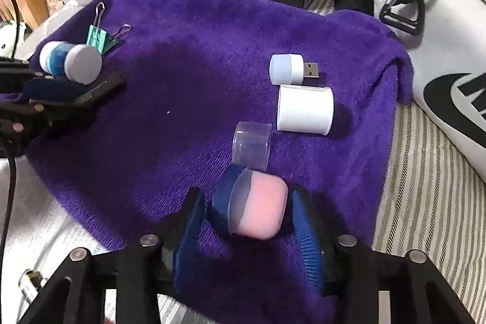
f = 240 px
How much jaw opening does the white cylinder near column 305, row 110 require?
=> About 3.2 cm
Estimate the distance from the camera to the white cylinder near column 305, row 110.
=> About 13.6 cm
